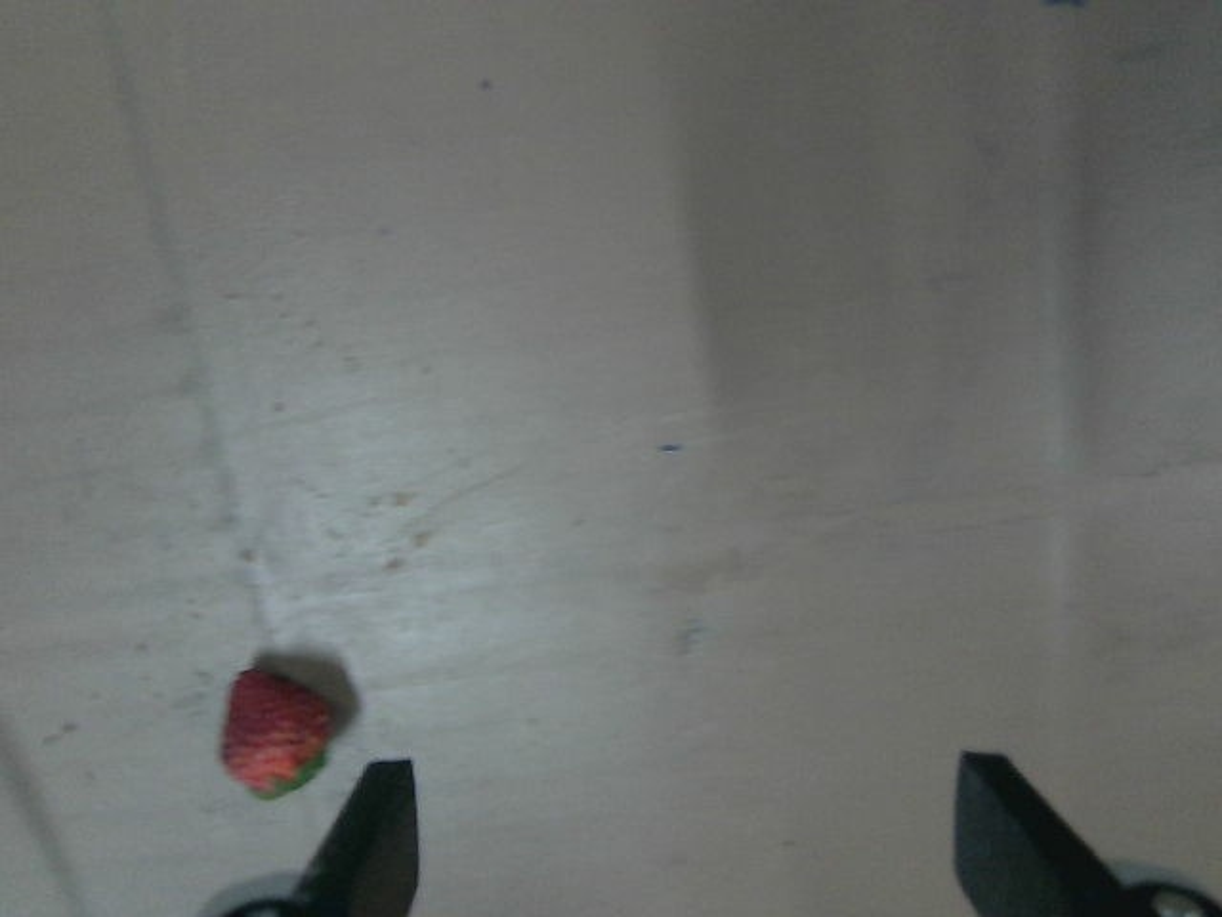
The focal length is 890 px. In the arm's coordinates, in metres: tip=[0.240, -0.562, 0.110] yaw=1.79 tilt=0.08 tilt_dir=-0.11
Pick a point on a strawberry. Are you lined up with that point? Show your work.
Strawberry: pixel (277, 725)
Where the gripper would land: (666, 583)
Offset right in the picture ≈ -0.120 m
Offset up in the picture ≈ -0.040 m
Picture right, in the arm's axes = (cos(yaw), sin(yaw)) = (cos(1.79), sin(1.79)) = (-0.217, 0.976)
Picture up, in the arm's axes = (-sin(yaw), cos(yaw)) = (-0.976, -0.217)
Move = offset right · picture right + offset up · picture up = -0.120 · (-0.217, 0.976) + (-0.040) · (-0.976, -0.217) = (0.065, -0.108) m
Goal = tip + move = (0.240, -0.562) + (0.065, -0.108) = (0.305, -0.670) m
Length of the move = √(0.065² + (-0.108)²) = 0.126 m
Lined up (within 0.02 m)? 0.126 ≥ 0.02, so no
